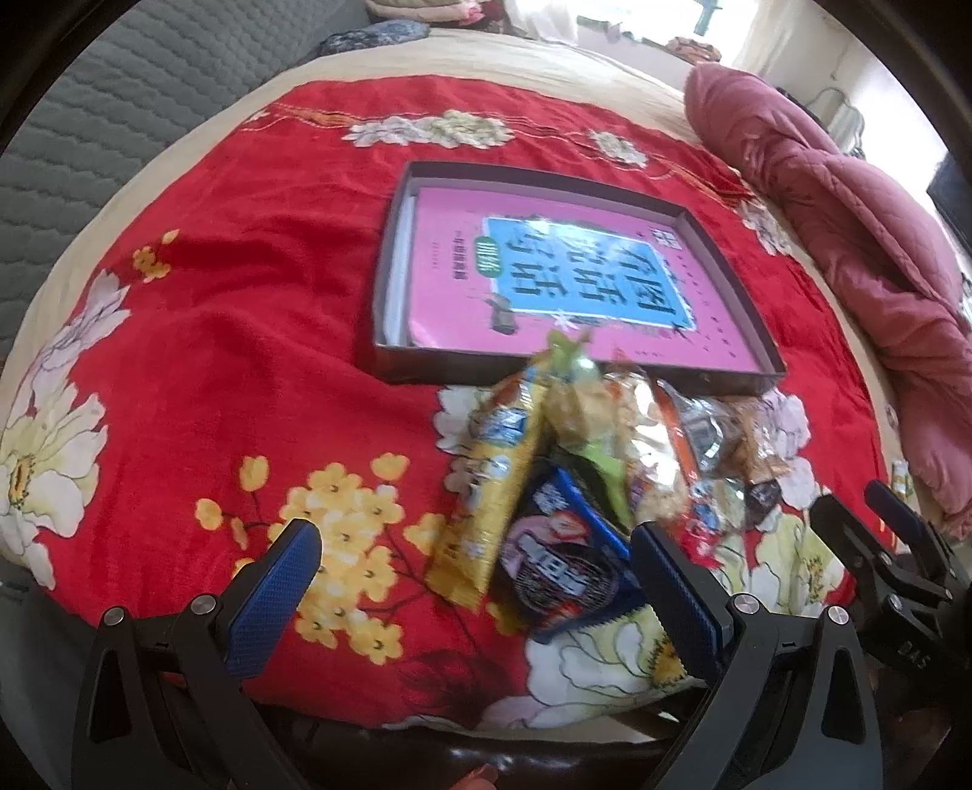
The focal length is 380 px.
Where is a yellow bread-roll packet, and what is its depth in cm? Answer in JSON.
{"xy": [511, 418], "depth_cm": 16.0}
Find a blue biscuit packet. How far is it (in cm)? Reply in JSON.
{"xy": [565, 561], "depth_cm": 14.0}
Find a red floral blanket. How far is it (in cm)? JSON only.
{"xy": [204, 401], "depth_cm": 17.7}
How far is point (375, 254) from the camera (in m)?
0.247
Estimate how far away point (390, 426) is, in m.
0.188
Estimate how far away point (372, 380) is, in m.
0.190
